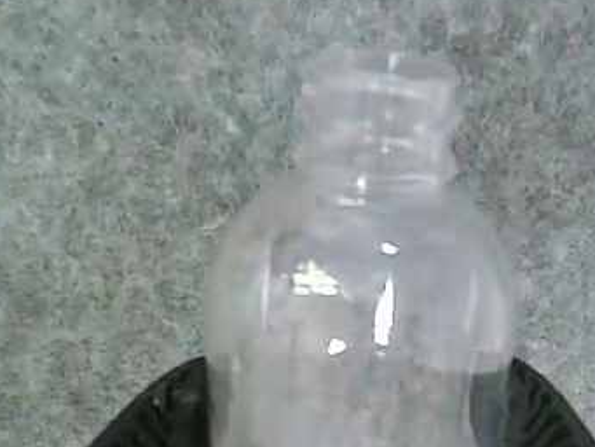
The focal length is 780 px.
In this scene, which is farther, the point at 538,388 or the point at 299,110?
the point at 299,110

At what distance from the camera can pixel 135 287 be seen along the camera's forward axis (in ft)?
0.650

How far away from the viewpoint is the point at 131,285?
19.8 cm

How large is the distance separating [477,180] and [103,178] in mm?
96

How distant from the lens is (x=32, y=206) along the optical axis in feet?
0.625

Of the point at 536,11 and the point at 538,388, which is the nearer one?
the point at 538,388

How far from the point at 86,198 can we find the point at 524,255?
0.384 ft

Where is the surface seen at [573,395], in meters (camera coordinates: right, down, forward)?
(0.083, 0.052, 0.230)

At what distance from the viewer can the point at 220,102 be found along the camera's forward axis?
194 mm

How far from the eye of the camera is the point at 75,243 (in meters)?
0.194

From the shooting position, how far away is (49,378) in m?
0.198

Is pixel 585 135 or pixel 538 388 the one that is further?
pixel 585 135

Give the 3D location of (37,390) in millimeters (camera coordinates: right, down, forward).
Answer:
(-62, 40, 198)

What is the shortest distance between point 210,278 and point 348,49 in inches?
2.63

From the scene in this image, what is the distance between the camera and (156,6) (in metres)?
0.188

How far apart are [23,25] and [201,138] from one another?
0.147ft

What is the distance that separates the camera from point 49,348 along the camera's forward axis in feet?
0.645

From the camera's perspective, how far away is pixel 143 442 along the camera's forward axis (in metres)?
0.112

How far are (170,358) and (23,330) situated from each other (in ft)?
0.113

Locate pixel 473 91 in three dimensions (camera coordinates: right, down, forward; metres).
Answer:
(0.047, -0.035, 0.206)

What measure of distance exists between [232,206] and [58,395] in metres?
0.062
